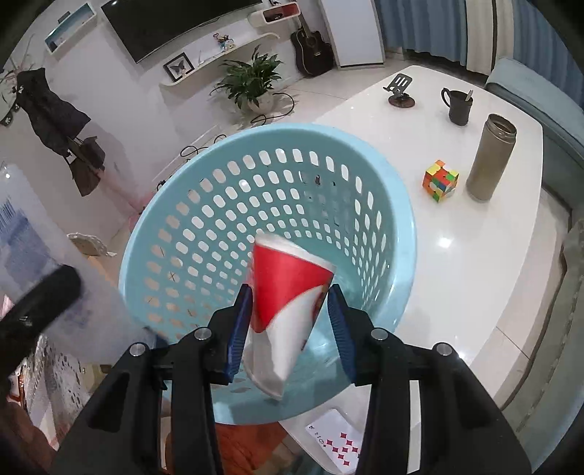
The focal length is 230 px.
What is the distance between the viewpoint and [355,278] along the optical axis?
12.50 inches

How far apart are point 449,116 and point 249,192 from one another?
0.648 meters

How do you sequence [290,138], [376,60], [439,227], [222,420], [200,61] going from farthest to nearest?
[376,60] → [200,61] → [439,227] → [290,138] → [222,420]

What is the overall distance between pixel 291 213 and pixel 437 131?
51.1 centimetres

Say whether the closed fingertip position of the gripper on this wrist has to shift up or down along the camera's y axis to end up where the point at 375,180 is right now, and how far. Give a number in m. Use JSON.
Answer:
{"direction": "up", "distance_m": 0.079}

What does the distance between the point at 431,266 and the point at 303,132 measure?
0.310 m

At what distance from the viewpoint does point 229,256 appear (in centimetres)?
33.6

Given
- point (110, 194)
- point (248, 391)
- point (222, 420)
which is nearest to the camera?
point (222, 420)

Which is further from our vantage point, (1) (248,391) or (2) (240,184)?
(2) (240,184)

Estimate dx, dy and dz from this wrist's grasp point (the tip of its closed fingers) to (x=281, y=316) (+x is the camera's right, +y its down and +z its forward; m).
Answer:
(-0.006, 0.002, -0.025)

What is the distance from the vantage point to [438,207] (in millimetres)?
383

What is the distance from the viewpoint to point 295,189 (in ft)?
0.943

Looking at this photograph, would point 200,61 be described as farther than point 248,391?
Yes

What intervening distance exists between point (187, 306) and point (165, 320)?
0.166ft

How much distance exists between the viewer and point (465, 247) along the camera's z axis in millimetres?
326

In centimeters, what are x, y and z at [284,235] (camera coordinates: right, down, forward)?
(-1.2, -0.4, 36.9)

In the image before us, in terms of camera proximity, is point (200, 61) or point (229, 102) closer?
point (200, 61)

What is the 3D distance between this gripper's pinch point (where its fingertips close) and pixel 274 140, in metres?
0.177

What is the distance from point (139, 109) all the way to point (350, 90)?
158.4cm

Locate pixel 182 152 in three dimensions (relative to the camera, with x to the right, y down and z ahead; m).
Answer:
(-0.877, -0.681, 1.559)

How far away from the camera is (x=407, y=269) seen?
0.368ft

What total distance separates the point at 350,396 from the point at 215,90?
76.06 inches

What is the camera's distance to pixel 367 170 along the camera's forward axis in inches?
6.55

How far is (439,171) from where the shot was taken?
0.363 metres

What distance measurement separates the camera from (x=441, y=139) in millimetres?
463

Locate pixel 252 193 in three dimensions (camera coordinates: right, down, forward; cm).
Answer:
(-5.3, -6.0, 29.7)

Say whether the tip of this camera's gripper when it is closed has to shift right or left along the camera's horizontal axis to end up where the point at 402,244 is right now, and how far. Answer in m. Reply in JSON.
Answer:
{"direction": "right", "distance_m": 0.063}
